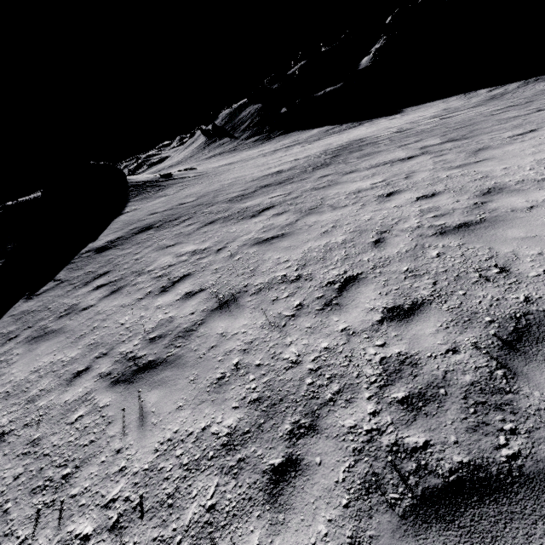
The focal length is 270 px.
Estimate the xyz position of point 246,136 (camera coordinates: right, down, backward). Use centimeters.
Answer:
(-514, -2687, -5391)

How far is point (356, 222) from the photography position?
20.6ft

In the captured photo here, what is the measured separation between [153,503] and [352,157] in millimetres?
14426

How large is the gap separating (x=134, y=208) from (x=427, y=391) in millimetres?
19253

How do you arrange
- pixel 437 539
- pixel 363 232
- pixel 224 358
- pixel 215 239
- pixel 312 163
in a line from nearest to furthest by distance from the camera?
pixel 437 539, pixel 224 358, pixel 363 232, pixel 215 239, pixel 312 163

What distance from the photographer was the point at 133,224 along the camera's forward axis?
1397 cm

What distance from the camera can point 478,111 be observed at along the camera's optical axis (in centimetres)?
1684

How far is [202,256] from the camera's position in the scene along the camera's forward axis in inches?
293

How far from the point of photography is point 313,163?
591 inches

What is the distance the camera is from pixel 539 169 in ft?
19.4

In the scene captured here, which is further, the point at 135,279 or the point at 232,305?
the point at 135,279

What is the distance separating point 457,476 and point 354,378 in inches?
43.6

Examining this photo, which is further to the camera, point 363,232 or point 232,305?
point 363,232

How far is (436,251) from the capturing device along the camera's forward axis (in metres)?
4.37

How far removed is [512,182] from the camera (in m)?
5.73

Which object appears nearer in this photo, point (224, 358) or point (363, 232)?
point (224, 358)

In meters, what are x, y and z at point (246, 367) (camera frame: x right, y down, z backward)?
(-0.34, 1.25, -3.59)

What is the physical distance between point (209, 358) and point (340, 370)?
1900mm

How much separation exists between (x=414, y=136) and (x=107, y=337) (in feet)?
52.5

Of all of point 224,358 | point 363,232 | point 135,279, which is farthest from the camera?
point 135,279

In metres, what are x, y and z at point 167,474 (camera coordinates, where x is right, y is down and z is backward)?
(-1.05, 2.02, -2.73)

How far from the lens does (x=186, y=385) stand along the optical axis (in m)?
3.66

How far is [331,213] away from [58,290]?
9212mm
